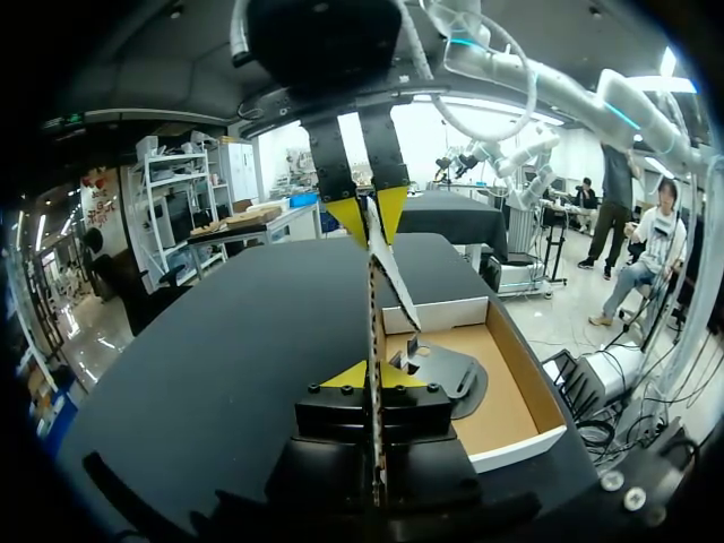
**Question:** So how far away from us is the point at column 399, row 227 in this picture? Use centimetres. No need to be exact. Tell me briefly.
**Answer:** The point at column 399, row 227 lies at roughly 118cm from the camera.

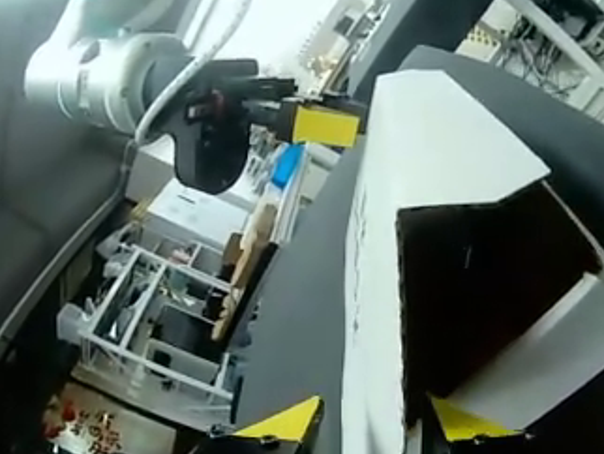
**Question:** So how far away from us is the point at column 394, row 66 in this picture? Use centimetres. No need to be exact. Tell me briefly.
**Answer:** The point at column 394, row 66 lies at roughly 108cm from the camera.

